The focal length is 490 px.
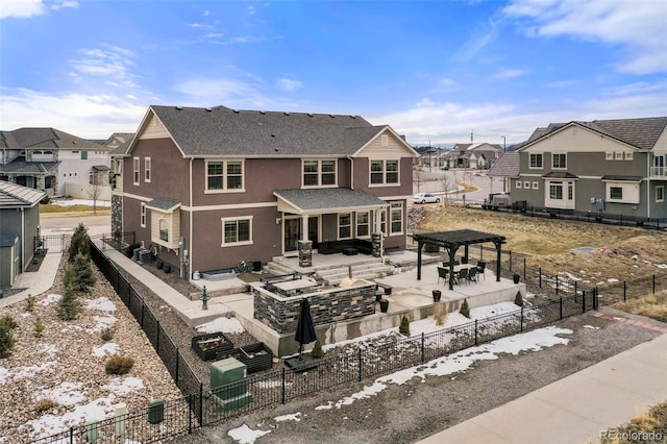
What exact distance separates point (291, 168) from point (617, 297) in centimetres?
1674

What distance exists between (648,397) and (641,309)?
8.85 m

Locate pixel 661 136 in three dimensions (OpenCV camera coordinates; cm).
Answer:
(2670, -700, 4003)

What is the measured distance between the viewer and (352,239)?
87.8 ft

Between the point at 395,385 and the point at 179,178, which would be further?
the point at 179,178

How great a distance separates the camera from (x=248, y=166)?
23.8 m

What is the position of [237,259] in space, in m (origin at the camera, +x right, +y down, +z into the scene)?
(-4.62, 1.77, 23.53)

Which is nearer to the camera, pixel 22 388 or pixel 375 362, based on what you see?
pixel 22 388

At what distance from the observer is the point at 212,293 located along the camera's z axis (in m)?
20.4

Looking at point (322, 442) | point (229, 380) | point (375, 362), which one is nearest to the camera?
point (322, 442)

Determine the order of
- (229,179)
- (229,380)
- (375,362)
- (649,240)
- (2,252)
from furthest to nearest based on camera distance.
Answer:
(649,240), (229,179), (2,252), (375,362), (229,380)

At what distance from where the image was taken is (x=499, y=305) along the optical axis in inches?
812

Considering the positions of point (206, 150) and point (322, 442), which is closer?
point (322, 442)

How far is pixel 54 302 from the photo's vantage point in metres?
18.6

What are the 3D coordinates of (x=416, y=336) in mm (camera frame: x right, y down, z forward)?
(2853, 3929, 16922)

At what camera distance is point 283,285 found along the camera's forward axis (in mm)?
16969

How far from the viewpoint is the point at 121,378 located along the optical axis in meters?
13.5

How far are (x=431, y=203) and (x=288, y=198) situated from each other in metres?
37.3

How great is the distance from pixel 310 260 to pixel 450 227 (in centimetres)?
2325

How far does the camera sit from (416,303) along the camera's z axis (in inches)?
754

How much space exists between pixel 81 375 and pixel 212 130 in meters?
13.9

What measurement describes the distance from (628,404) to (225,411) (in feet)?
32.1

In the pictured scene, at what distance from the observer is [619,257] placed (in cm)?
3045
